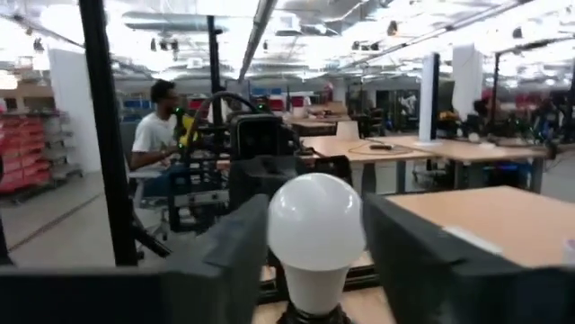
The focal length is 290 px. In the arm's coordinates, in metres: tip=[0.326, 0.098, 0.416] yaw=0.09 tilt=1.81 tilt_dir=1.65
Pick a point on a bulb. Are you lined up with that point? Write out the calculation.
Bulb: at (316, 224)
Spot straight below the gripper: below the picture
Error right in the picture ~ 0.004 m
Error up in the picture ~ 0.038 m
Picture right, in the arm's axes = (cos(yaw), sin(yaw)) = (cos(0.09), sin(0.09)) = (0.996, 0.090)
Picture up, in the arm's axes = (-sin(yaw), cos(yaw)) = (-0.090, 0.996)
Move = error right * picture right + error up * picture up = 0.004 * (0.996, 0.090) + 0.038 * (-0.090, 0.996) = (0.001, 0.038) m
New position = tip + move = (0.326, 0.098) + (0.001, 0.038) = (0.327, 0.136) m
Distance to move = sqrt(0.001**2 + 0.038**2) = 0.038 m
Lined up (within 0.02 m)? 0.038 >= 0.02, so no
